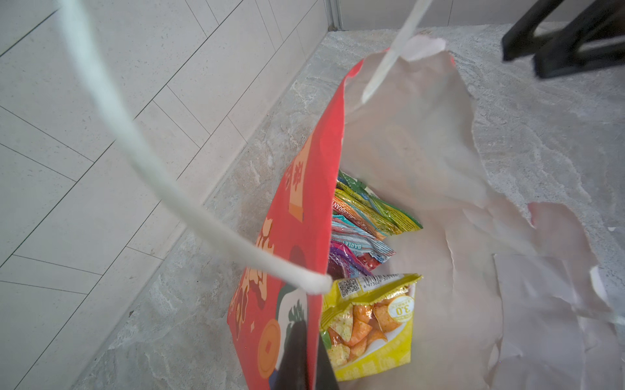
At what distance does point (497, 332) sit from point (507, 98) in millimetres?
364

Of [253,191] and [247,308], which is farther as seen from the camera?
[253,191]

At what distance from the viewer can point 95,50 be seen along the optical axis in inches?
12.67

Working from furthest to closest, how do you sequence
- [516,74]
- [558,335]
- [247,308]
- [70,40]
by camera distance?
[516,74], [70,40], [558,335], [247,308]

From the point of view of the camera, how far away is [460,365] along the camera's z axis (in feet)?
0.824

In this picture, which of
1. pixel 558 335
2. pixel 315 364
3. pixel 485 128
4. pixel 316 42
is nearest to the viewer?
pixel 315 364

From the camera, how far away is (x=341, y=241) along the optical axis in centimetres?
31.2

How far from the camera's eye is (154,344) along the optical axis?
0.390m

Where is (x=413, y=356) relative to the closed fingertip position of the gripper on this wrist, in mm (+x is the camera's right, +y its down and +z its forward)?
(139, 122, 174)

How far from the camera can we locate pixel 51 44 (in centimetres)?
28.9

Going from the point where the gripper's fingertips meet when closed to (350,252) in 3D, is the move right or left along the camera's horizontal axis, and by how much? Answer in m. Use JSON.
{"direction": "right", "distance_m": 0.069}

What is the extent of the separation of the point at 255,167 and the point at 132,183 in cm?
23.5

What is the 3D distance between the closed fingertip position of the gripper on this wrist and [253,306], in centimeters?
7.2

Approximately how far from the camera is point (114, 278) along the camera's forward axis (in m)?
0.430

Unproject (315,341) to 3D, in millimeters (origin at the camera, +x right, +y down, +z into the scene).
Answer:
(4, 42, 72)

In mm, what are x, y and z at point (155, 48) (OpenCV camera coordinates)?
(-254, -256, 378)

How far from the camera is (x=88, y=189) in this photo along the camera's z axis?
361mm

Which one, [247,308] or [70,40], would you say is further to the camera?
[70,40]

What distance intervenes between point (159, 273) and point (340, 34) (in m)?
0.755

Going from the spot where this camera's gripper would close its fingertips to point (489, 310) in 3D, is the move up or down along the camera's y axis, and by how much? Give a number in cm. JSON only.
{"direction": "down", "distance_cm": 6.8}

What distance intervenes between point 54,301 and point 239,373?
0.340m

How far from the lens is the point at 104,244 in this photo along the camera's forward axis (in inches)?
15.81

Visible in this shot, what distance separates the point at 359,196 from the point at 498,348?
8.90 inches

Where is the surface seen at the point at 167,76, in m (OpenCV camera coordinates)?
(-0.250, -0.227, 0.405)

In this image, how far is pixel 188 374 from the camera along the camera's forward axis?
0.346 m

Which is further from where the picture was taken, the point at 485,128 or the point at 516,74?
the point at 516,74

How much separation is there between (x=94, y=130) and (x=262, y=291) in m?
0.401
